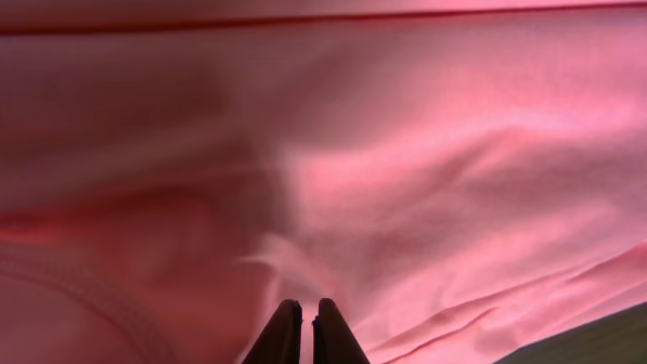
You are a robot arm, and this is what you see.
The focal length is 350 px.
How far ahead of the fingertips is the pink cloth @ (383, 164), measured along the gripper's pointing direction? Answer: 3 cm
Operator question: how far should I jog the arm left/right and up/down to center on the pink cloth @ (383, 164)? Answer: Right: 2 cm / up: 3 cm
